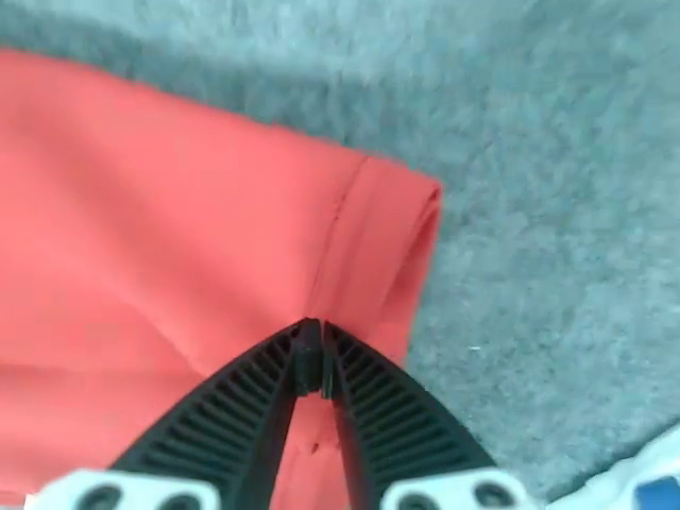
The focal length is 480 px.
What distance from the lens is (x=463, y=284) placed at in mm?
162

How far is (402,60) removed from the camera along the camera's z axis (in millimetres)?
139

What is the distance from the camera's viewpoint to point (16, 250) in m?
0.141

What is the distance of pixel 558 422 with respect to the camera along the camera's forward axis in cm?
18.1

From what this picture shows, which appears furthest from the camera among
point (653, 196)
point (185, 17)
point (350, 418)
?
point (653, 196)

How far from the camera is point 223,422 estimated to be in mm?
91

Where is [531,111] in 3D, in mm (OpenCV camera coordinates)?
(55, -44, 146)

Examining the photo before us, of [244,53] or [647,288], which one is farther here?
[647,288]

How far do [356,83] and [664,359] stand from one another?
146 millimetres

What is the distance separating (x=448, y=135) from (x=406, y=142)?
0.52 inches

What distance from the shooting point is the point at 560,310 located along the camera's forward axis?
0.166 m

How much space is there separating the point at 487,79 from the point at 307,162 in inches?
2.31

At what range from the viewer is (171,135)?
0.442ft

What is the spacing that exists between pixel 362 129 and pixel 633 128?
3.29 inches

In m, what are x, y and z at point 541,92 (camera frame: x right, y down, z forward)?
(0.057, -0.049, 0.144)

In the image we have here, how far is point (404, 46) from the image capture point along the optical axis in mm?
138

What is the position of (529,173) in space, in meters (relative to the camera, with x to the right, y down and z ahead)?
(0.057, -0.026, 0.152)

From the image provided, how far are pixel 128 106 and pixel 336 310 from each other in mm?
82

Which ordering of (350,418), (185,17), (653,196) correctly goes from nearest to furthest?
(350,418), (185,17), (653,196)

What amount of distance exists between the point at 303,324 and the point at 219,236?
0.038 metres

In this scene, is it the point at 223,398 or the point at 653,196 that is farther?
the point at 653,196

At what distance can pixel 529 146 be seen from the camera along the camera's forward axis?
5.86 inches

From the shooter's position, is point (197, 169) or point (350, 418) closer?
point (350, 418)
